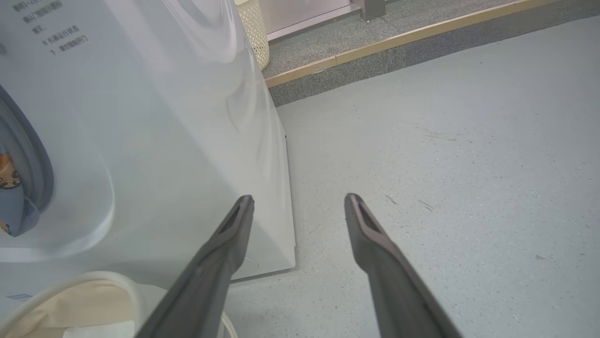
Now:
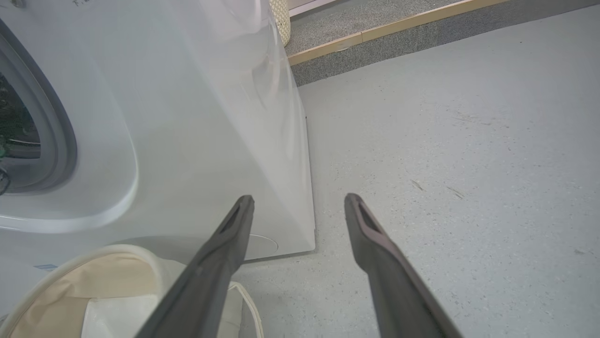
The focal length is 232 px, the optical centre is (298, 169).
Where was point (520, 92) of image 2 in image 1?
[481, 109]
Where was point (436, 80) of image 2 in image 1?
[406, 99]
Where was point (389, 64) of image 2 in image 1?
[363, 84]
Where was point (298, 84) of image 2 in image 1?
[277, 104]
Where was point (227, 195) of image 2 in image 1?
[204, 218]
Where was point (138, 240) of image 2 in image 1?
[115, 266]
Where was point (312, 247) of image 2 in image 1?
[292, 264]
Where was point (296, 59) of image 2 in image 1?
[274, 81]
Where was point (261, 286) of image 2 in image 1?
[243, 307]
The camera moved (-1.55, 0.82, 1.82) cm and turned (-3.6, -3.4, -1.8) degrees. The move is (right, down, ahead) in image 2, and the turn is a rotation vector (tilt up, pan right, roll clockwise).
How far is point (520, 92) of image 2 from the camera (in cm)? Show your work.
In image 1: (481, 109)
Lens distortion: too large to triangulate
Estimated depth ≈ 54.7 cm
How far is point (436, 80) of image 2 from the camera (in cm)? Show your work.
In image 1: (406, 99)
Lens distortion: small
Without the rotation = (406, 99) rotated by (3.6, 3.4, 1.8) degrees = (428, 84)
Parallax in x = 428 − 436 = -8 px, too small to triangulate
Estimated depth ≈ 66.7 cm
